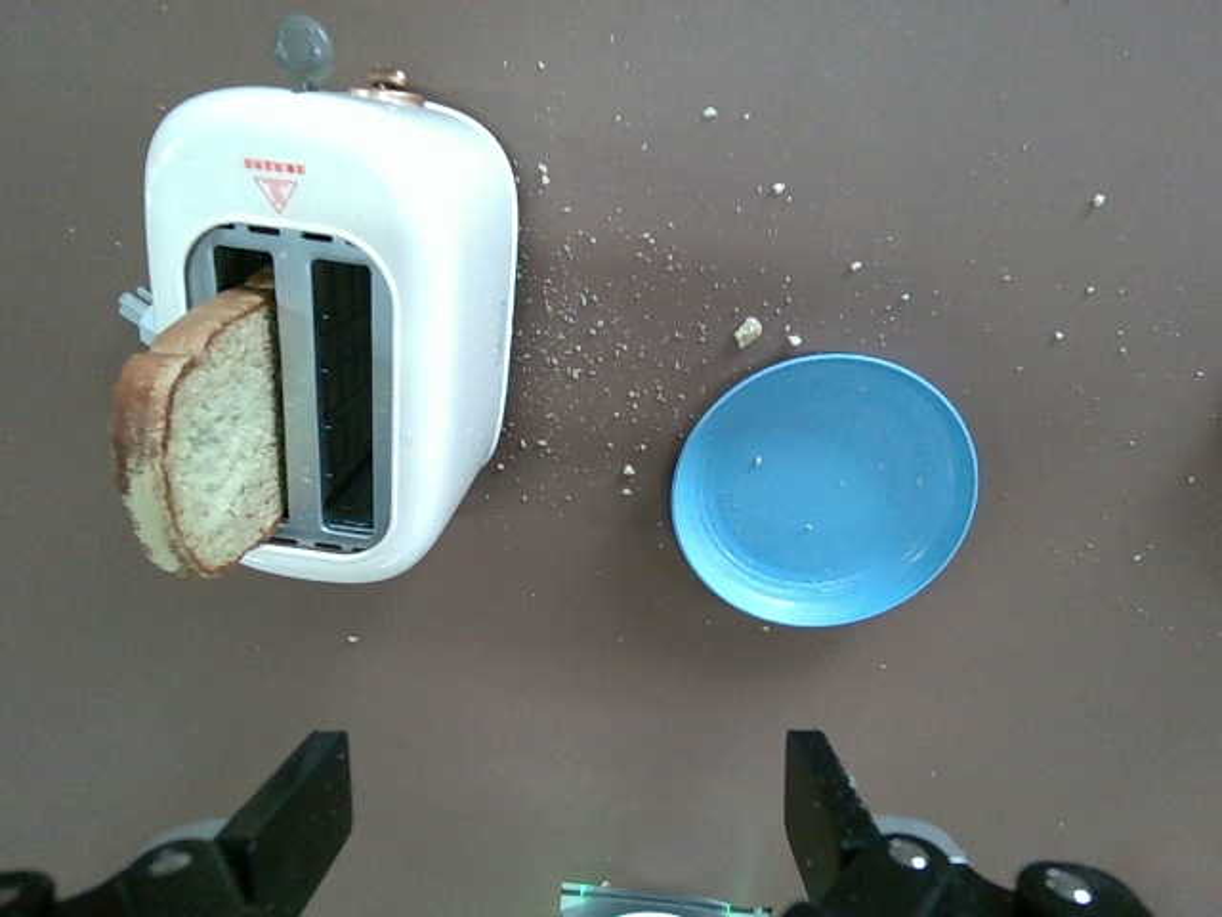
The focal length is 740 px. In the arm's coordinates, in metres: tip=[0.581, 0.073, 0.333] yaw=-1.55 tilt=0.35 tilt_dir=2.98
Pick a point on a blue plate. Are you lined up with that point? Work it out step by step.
Blue plate: at (825, 486)
Going straight down, the gripper lands at: (632, 340)
Gap right in the picture ≈ 0.129 m
Gap up in the picture ≈ -0.100 m
Picture right, in the arm's axes = (cos(yaw), sin(yaw)) = (cos(-1.55), sin(-1.55)) = (0.021, -1.000)
Picture up, in the arm's axes = (-sin(yaw), cos(yaw)) = (1.000, 0.021)
Move = gap right × picture right + gap up × picture up = 0.129 × (0.021, -1.000) + (-0.100) × (1.000, 0.021) = (-0.097, -0.131) m
Goal = tip + move = (0.581, 0.073) + (-0.097, -0.131) = (0.484, -0.058) m
Length of the move = √((-0.097)² + (-0.131)²) = 0.163 m
Lined up (within 0.02 m)? 0.163 ≥ 0.02, so no
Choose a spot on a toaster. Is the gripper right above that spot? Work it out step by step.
Toaster: at (430, 289)
Going straight down, the gripper lands at: (632, 340)
Gap right in the picture ≈ -0.078 m
Gap up in the picture ≈ 0.064 m
Picture right, in the arm's axes = (cos(yaw), sin(yaw)) = (cos(-1.55), sin(-1.55)) = (0.021, -1.000)
Picture up, in the arm's axes = (-sin(yaw), cos(yaw)) = (1.000, 0.021)
Move = gap right × picture right + gap up × picture up = -0.078 × (0.021, -1.000) + 0.064 × (1.000, 0.021) = (0.062, 0.079) m
Goal = tip + move = (0.581, 0.073) + (0.062, 0.079) = (0.643, 0.152) m
Length of the move = √(0.062² + 0.079²) = 0.100 m
Lined up (within 0.02 m)? 0.100 ≥ 0.02, so no
